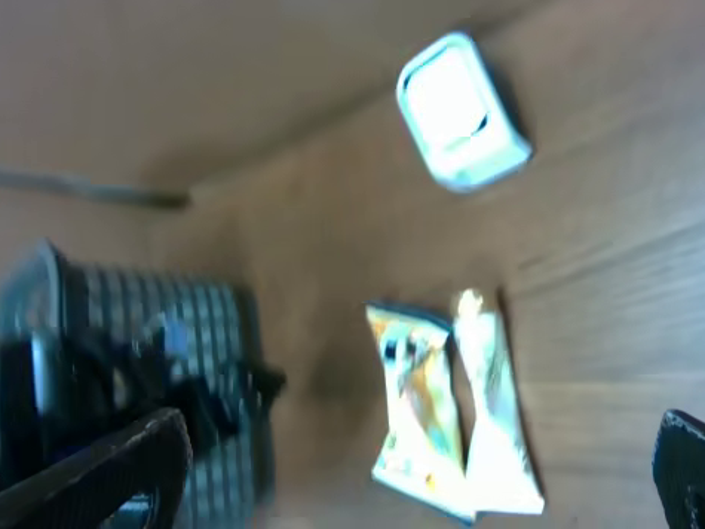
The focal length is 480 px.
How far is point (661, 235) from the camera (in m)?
0.402
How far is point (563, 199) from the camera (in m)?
0.458
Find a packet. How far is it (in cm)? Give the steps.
Position in the image: (417, 468)
Opposite edges: (399, 307), (424, 500)
Apparent span = sqrt((424 - 399)**2 + (500 - 307)**2) = 195 px
Physical span ~ 20.0 cm
Depth = focal length * physical span / apparent span = 480 * 20.0 / 195 = 49.2 cm
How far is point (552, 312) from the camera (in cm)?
45.8
